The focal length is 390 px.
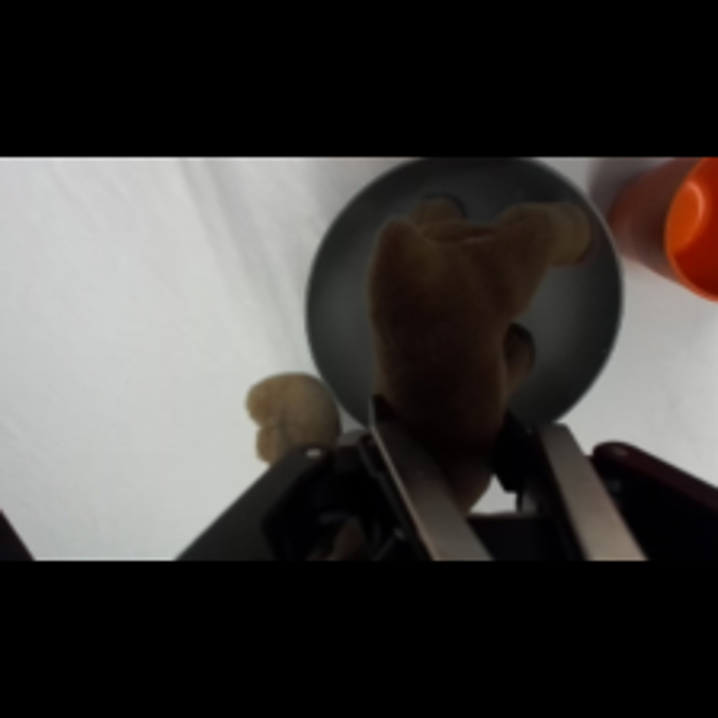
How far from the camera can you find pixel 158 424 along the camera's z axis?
33.8 centimetres

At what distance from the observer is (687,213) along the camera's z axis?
0.240 metres

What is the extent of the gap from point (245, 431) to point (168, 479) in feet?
0.316

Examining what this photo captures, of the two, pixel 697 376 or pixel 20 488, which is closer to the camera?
pixel 697 376

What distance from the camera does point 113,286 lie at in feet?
0.988

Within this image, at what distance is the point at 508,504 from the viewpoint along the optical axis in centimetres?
32.2

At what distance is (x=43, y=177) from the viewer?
0.921 feet

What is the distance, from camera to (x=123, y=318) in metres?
0.309

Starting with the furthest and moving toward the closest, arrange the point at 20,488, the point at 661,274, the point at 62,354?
1. the point at 20,488
2. the point at 62,354
3. the point at 661,274

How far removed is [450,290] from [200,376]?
0.255 m

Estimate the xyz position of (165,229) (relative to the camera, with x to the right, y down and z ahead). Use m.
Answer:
(-0.142, -0.098, 0.282)

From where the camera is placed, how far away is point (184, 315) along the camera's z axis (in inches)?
11.90

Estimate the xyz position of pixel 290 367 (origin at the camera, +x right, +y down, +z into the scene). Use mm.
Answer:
(-55, 2, 306)

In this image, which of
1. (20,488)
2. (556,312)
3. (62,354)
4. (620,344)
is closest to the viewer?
(556,312)

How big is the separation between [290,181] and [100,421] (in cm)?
26.6

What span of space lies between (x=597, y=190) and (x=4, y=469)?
0.553 meters

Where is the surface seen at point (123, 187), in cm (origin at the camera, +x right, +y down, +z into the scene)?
(-16.9, -12.6, 27.6)

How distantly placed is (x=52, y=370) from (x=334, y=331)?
0.262 metres

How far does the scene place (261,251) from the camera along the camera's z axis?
28.0cm

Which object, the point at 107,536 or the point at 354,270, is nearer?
the point at 354,270

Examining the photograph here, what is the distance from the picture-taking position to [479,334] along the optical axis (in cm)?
12.1

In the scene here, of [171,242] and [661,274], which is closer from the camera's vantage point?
[661,274]

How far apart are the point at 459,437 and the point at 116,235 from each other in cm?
29.5
